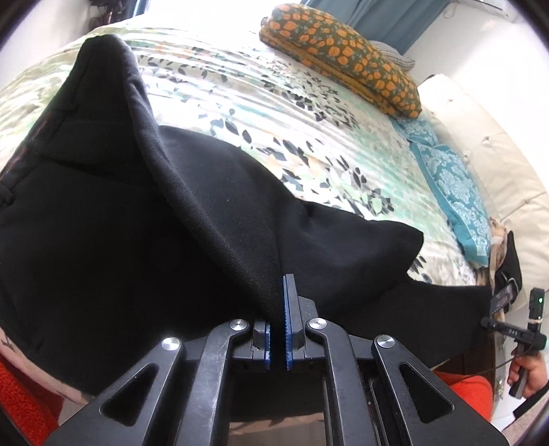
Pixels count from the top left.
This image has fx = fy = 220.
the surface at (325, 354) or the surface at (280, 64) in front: surface at (325, 354)
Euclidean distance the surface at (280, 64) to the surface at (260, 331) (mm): 843
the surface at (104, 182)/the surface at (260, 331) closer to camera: surface at (260, 331)
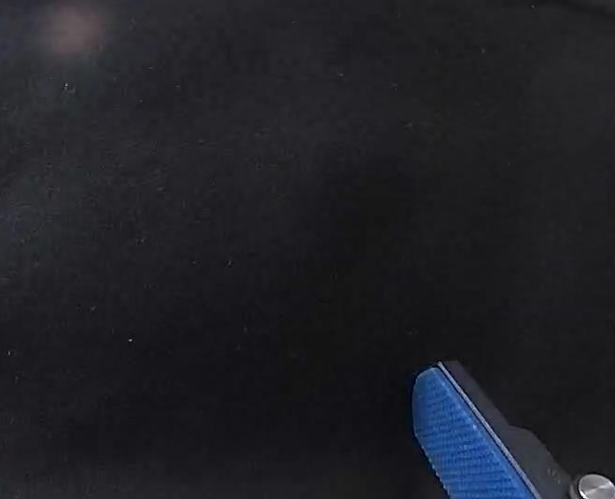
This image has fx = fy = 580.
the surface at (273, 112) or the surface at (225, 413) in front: surface at (225, 413)
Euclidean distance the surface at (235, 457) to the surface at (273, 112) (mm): 72
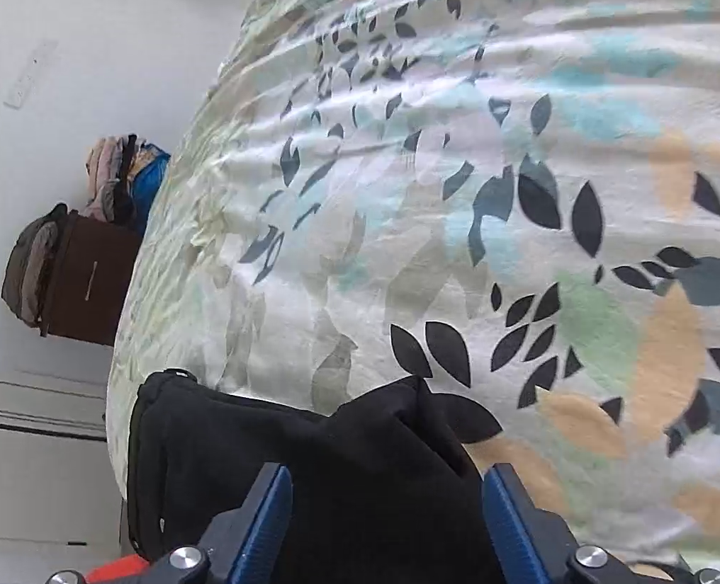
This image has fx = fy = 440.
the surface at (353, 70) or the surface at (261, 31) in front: surface at (353, 70)
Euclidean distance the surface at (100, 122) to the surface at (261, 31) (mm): 1417
